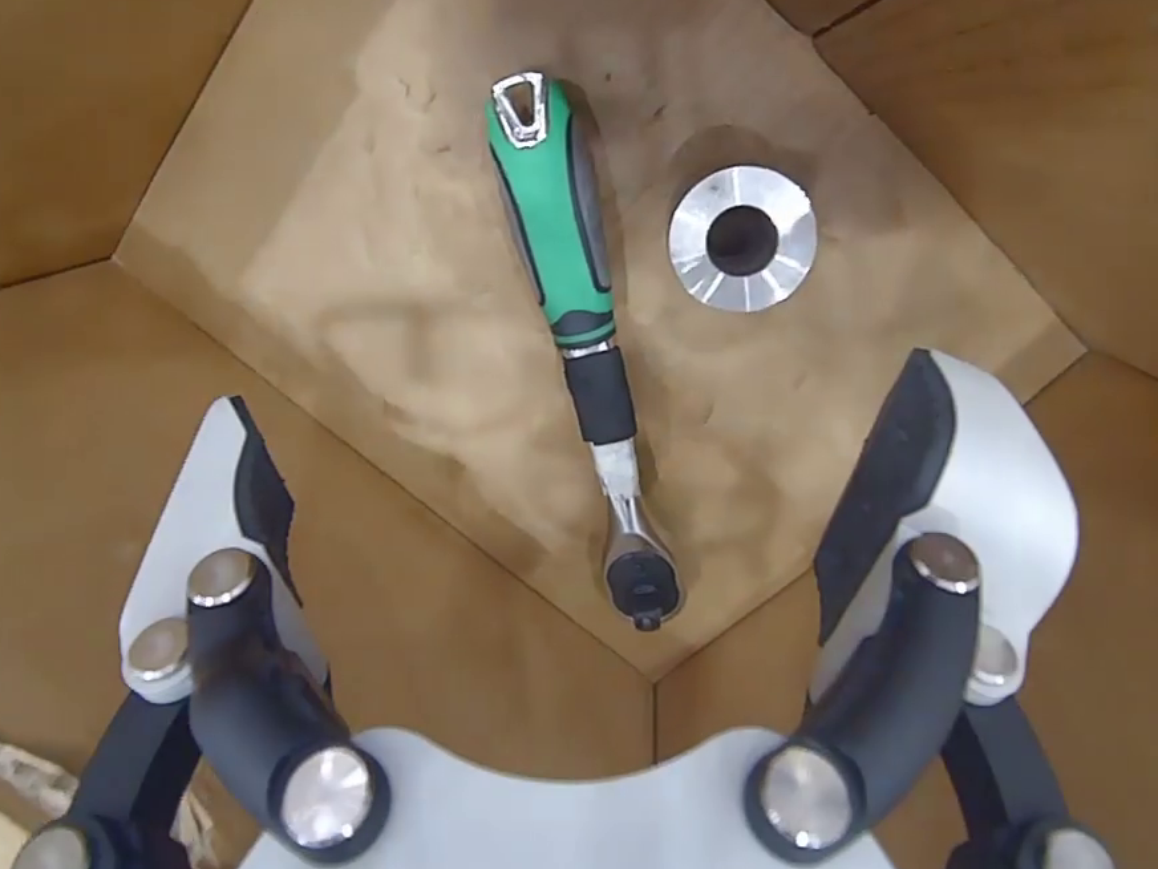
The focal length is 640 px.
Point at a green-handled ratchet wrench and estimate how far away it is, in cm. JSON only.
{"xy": [549, 192], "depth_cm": 19.5}
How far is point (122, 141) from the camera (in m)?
0.20
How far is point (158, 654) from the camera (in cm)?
7.9
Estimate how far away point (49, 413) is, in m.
0.18
